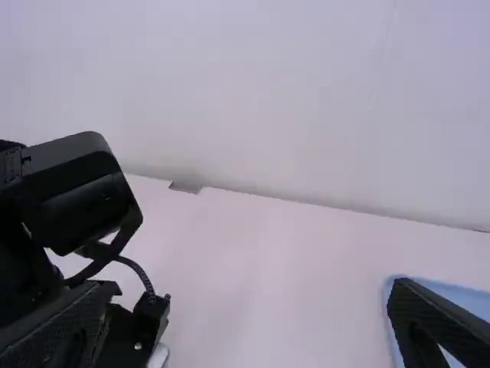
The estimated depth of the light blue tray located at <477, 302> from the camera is sixteen inches.
